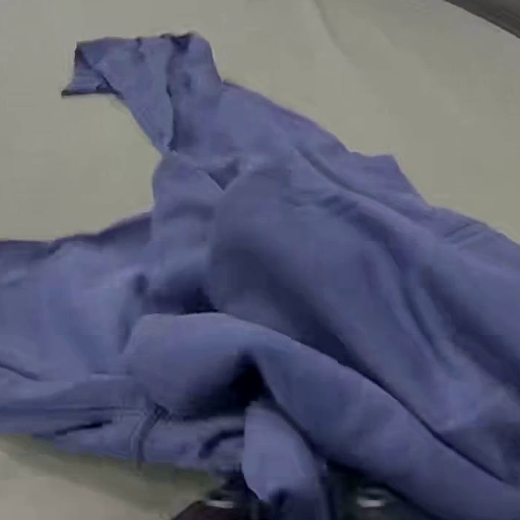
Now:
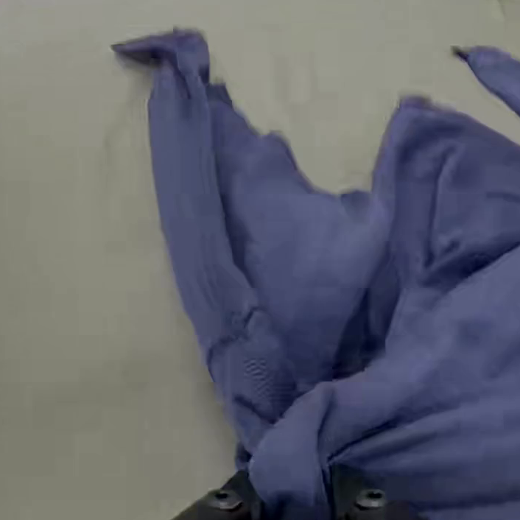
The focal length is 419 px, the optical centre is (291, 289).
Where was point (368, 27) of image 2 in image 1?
[43, 59]
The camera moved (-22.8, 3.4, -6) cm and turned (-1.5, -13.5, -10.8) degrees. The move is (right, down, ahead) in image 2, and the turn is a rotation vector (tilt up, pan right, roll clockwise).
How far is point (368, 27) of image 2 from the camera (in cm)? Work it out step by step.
In image 1: (43, 59)
Lens distortion: too large to triangulate
Estimated depth ≈ 46.5 cm
